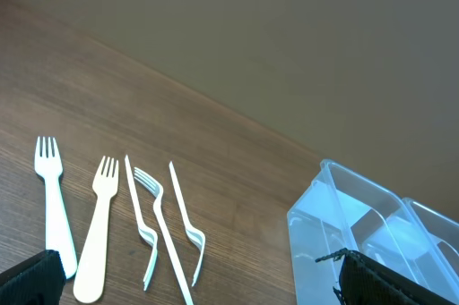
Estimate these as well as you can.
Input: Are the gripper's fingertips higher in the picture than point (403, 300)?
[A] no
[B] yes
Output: B
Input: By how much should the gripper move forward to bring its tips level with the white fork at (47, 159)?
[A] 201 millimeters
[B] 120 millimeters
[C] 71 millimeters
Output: A
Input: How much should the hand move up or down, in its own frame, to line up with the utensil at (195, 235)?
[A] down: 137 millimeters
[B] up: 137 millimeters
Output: A
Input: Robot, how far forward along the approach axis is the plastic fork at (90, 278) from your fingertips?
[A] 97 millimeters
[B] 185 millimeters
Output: A
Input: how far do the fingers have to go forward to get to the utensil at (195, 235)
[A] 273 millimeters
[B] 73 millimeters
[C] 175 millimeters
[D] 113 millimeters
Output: C
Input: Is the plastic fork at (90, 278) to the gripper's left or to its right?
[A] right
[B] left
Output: B
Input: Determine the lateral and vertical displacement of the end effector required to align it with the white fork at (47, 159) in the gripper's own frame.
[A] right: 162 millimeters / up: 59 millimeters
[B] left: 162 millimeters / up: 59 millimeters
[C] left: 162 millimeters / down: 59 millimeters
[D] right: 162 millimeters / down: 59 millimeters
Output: C
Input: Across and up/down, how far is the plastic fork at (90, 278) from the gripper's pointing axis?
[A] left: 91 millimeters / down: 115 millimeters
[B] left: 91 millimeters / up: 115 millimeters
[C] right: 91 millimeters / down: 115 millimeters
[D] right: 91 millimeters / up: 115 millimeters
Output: A
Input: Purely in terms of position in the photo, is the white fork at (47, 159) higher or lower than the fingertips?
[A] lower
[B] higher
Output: B
